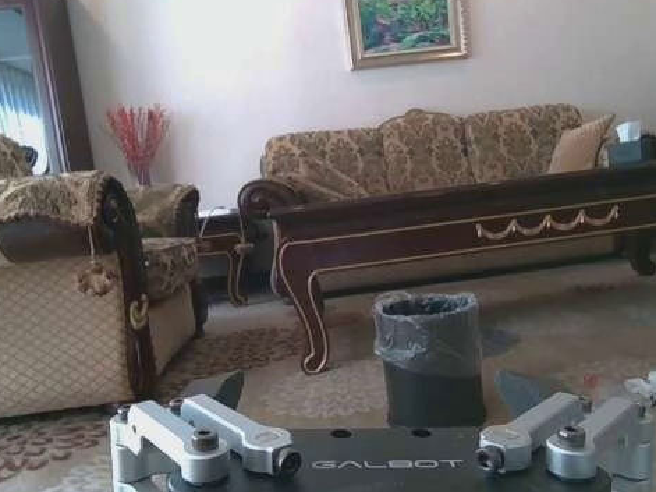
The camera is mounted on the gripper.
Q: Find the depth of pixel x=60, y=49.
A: 3.39 m.
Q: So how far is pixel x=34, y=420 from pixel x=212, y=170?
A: Straight line: 2.39 m.
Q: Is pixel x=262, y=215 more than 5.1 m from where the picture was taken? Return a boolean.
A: false
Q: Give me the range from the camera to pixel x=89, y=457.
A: About 1.27 m.
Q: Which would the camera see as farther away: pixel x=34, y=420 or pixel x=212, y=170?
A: Probably pixel x=212, y=170.
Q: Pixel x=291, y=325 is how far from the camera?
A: The depth is 2.36 m.
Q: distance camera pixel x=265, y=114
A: I'd estimate 3.70 m.
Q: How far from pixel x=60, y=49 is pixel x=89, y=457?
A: Best guess: 2.92 m.
